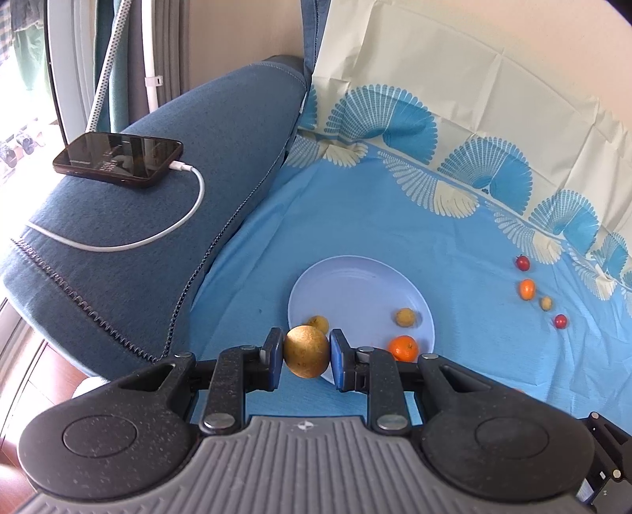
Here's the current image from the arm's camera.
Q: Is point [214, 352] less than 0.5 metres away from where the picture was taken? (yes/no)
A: yes
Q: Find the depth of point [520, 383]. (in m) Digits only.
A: 0.344
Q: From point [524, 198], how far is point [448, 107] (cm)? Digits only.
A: 31.0
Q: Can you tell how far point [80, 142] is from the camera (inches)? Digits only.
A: 9.9
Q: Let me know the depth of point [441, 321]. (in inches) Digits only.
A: 15.7
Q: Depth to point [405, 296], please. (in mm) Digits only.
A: 401
